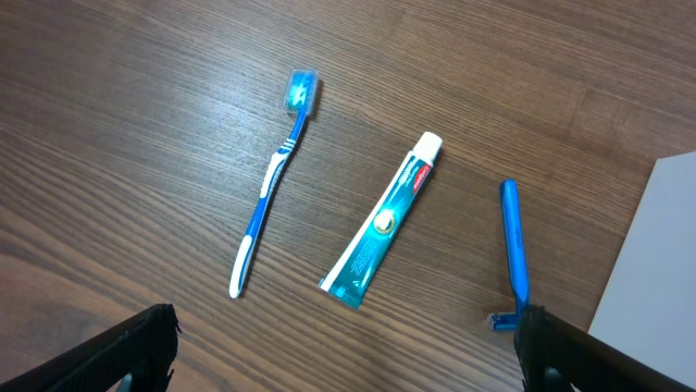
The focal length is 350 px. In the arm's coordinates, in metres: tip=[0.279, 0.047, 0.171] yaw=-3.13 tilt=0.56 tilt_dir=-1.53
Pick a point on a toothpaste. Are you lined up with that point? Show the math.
Toothpaste: pixel (344, 283)
Where the gripper would land: (351, 265)
Error right in the image ~ -0.006 m
Error up in the image ~ -0.014 m
Image right, in the arm's axes = (cos(yaw), sin(yaw)) = (cos(-3.13), sin(-3.13)) = (-1.000, -0.012)
Image up, in the arm's axes = (-sin(yaw), cos(yaw)) = (0.012, -1.000)
Move = error right * image right + error up * image up = -0.006 * (-1.000, -0.012) + (-0.014) * (0.012, -1.000) = (0.006, 0.014) m
Goal = tip + move = (0.279, 0.047) + (0.006, 0.014) = (0.285, 0.061) m
Length of the move = sqrt(0.006**2 + 0.014**2) = 0.015 m
Lined up (within 0.02 m)? 0.015 < 0.02, so yes
